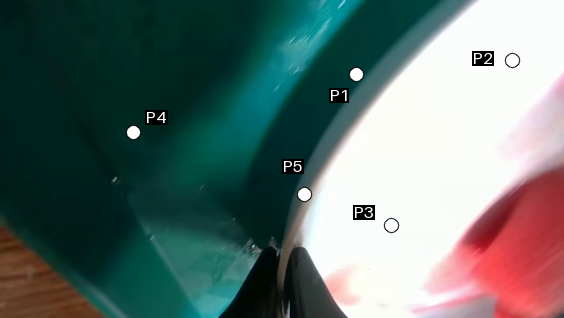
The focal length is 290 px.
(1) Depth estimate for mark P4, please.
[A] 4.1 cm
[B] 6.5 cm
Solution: [B] 6.5 cm
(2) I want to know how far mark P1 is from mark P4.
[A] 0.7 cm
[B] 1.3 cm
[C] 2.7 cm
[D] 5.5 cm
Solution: [D] 5.5 cm
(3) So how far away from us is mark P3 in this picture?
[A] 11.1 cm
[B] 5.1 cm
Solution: [A] 11.1 cm
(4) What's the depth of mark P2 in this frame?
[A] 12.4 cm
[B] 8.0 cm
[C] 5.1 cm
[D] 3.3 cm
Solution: [B] 8.0 cm
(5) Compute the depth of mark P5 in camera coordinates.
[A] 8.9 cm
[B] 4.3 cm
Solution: [A] 8.9 cm
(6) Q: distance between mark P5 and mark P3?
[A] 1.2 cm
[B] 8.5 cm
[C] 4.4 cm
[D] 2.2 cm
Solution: [C] 4.4 cm
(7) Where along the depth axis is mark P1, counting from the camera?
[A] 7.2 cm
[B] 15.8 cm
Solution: [A] 7.2 cm
